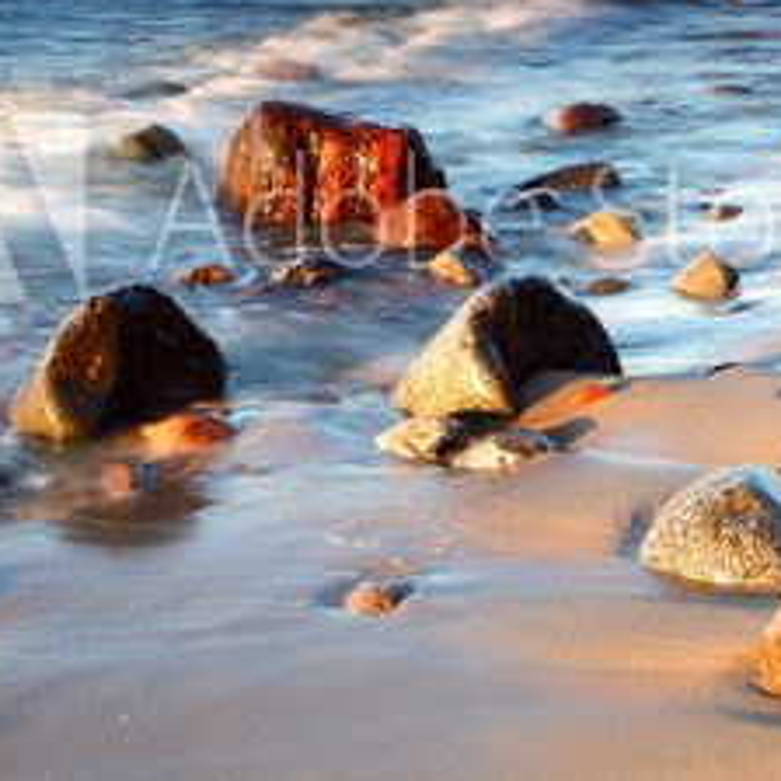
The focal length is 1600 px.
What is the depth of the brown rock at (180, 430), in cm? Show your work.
Endpoints: (139, 442), (232, 423)
Physical size ≈ 29.1 cm
Apparent size = √((232 − 139)² + (442 − 423)²) = 95 px
Depth = focal length × physical size ÷ apparent size = 1600 × 29.1 ÷ 95 = 490.1 cm
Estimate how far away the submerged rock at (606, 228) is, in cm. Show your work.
Endpoints: (571, 229), (641, 229)
Physical size ≈ 33.6 cm
Apparent size = 641 − 571 = 70 px
Depth = focal length × physical size ÷ apparent size = 1600 × 33.6 ÷ 70 = 768.0 cm
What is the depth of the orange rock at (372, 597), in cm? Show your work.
Endpoints: (342, 596), (409, 596)
Physical size ≈ 14.5 cm
Apparent size = 409 − 342 = 67 px
Depth = focal length × physical size ÷ apparent size = 1600 × 14.5 ÷ 67 = 346.3 cm
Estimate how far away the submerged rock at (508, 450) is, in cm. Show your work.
Endpoints: (450, 467), (549, 437)
Physical size ≈ 28.5 cm
Apparent size = √((549 − 450)² + (467 − 437)²) = 103 px
Depth = focal length × physical size ÷ apparent size = 1600 × 28.5 ÷ 103 = 442.7 cm
